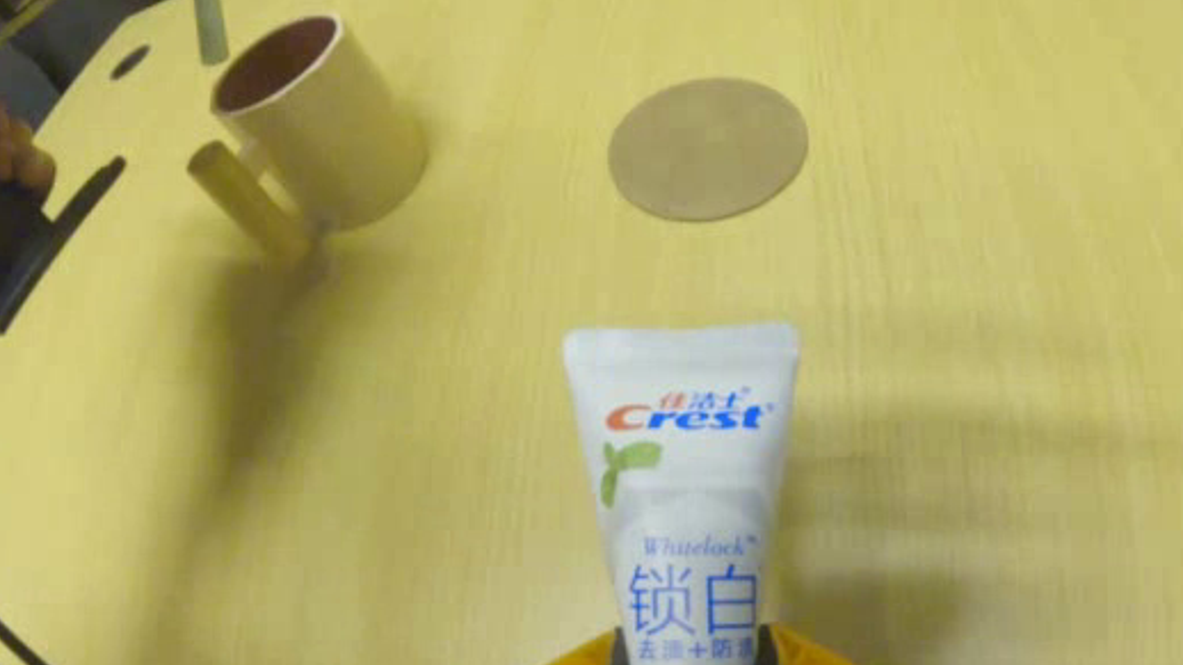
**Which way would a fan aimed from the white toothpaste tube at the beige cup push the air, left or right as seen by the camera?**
left

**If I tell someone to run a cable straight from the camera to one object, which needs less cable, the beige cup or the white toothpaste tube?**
the white toothpaste tube

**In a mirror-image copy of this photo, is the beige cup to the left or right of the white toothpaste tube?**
right

